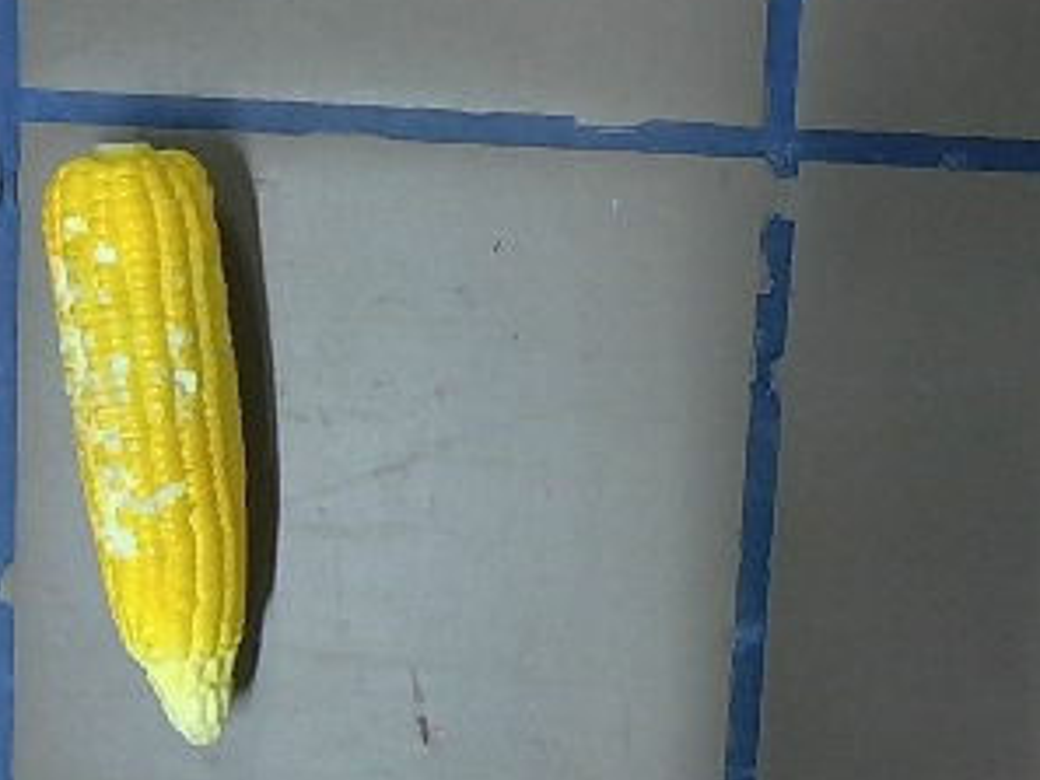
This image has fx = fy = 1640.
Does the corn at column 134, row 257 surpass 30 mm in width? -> yep
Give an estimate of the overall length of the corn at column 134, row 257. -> 182 mm
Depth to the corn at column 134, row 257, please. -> 462 mm
